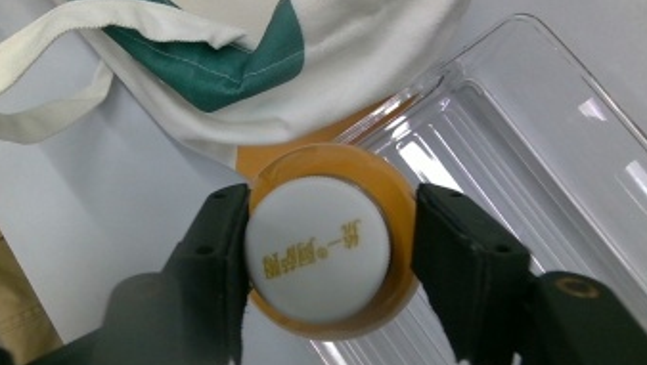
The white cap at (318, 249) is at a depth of 72 millimeters.
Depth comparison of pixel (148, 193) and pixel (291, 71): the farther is pixel (148, 193).
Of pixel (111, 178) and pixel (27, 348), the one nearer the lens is pixel (111, 178).
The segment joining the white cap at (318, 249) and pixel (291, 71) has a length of 114 millimeters.
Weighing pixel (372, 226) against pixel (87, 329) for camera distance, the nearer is pixel (372, 226).
